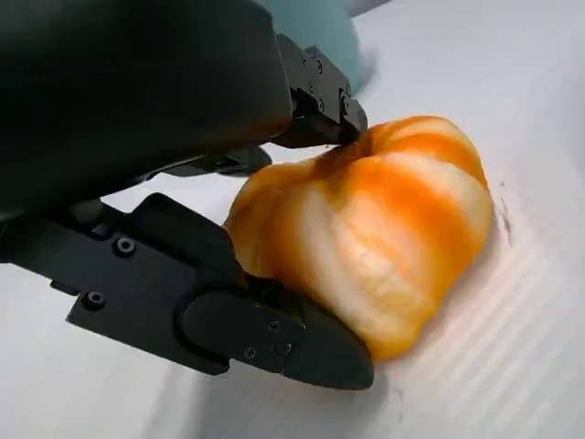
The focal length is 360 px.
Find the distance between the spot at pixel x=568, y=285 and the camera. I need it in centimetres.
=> I'd say 9.6 cm.
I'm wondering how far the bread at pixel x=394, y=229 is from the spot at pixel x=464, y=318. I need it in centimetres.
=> It comes to 3.8 cm.
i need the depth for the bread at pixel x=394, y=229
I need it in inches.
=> It's roughly 3.7 in from the lens.
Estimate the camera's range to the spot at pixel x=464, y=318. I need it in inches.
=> Depth: 4.2 in.
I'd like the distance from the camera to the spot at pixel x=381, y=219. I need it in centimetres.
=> 9.5 cm from the camera.
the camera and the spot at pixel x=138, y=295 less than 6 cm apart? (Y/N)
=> N.
